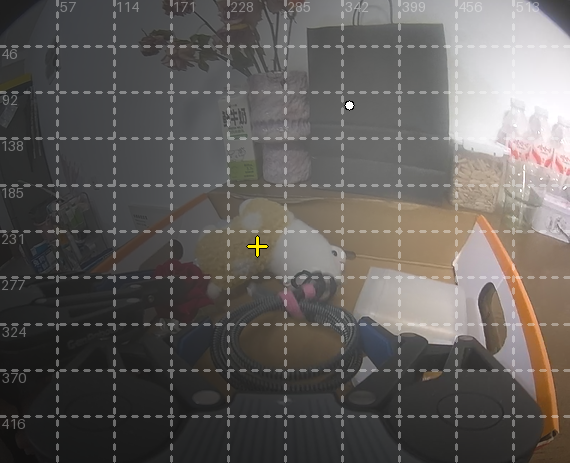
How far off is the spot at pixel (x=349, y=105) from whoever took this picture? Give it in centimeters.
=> 40.5
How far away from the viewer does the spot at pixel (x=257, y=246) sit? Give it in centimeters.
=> 23.6
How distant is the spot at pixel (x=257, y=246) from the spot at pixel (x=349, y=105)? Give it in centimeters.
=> 33.7
